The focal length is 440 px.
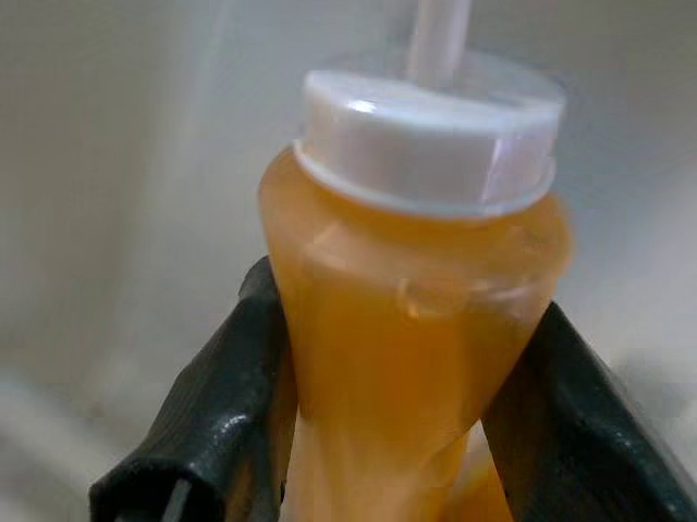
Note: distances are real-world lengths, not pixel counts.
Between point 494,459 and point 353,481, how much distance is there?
25mm

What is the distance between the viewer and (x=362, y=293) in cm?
6.1

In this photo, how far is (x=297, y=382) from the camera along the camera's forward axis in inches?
2.69

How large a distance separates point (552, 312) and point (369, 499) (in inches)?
1.84

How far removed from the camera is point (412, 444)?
7.1 centimetres

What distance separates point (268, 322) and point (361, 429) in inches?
0.92

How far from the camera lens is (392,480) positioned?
0.077 metres

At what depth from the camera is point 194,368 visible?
0.060m

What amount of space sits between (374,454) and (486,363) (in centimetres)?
2.5

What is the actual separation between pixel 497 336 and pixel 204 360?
41 mm

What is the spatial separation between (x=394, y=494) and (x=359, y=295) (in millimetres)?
42

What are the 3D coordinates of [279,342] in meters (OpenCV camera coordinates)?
(-0.010, 0.012, 0.062)

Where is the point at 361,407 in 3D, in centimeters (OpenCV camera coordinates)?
(0.2, 2.3, 6.7)

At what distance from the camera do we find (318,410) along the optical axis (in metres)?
0.070

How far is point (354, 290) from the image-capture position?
61mm

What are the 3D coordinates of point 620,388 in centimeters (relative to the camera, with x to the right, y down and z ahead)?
(3.7, 1.8, 6.0)

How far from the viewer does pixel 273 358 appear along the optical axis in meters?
0.060

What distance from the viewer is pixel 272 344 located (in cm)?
6.1
